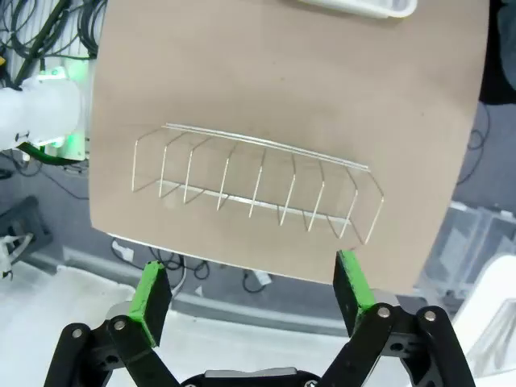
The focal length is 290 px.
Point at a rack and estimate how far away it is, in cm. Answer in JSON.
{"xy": [256, 161], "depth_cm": 41.6}
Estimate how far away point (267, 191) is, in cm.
42.8
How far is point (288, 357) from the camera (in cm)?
147.8
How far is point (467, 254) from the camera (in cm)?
136.8
